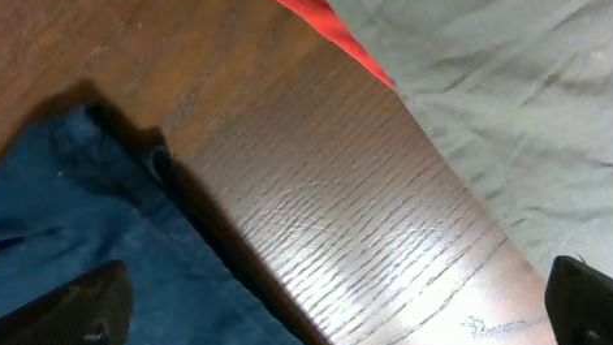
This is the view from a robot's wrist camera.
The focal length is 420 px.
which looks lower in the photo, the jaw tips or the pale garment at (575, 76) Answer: The jaw tips are lower in the photo.
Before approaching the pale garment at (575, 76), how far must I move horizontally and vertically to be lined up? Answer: Correction is 0.115 meters to the right and 0.015 meters up.
